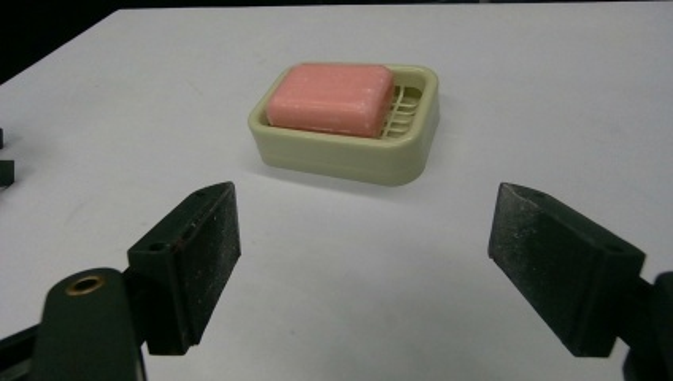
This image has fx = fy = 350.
Input: Compute the depth of the cream soap dish in camera coordinates. [m]
Output: 0.215
Input: What's the straight distance from the pink soap bar at (x=330, y=99) over to the cream soap dish at (x=346, y=156), in m?
Output: 0.037
Input: How much does the pink soap bar measure along its longest side, in m?
Output: 0.076
